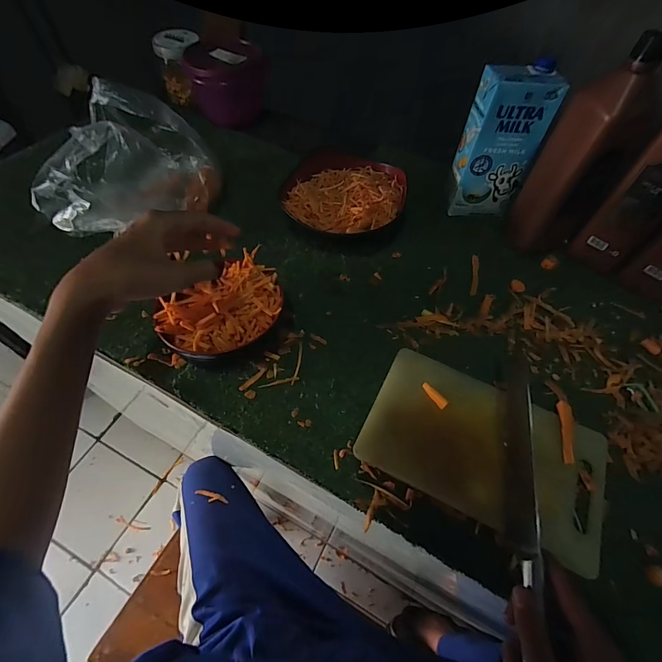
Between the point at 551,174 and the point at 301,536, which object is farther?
the point at 301,536

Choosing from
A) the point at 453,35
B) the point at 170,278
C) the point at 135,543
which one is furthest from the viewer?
the point at 135,543

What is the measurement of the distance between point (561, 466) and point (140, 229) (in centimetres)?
45.9

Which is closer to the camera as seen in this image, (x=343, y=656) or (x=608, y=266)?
(x=343, y=656)

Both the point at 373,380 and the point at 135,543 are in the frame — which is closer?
the point at 373,380

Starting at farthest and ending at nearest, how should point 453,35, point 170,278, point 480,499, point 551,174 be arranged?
point 453,35 > point 551,174 > point 480,499 > point 170,278

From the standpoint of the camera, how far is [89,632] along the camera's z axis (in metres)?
1.084

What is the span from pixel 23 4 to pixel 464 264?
5.145 feet

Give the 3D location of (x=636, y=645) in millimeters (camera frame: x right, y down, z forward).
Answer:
(263, 271, 313)

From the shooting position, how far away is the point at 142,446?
4.483 ft

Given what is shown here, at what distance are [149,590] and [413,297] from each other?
1.019 metres

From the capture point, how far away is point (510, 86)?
45.9 cm

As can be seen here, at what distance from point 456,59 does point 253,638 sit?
4.488ft

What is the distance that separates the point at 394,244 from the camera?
1.845 feet

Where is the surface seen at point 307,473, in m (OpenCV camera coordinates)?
(-0.024, 0.145, 0.371)

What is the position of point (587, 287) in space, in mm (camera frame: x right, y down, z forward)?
(374, -64, 531)

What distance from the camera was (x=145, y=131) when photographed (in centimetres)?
58.1

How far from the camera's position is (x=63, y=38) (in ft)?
4.189

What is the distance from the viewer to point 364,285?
52.0cm

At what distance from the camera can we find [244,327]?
1.376 feet

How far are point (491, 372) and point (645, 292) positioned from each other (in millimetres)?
278

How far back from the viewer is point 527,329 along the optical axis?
0.484 meters

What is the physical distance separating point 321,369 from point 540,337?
11.44 inches
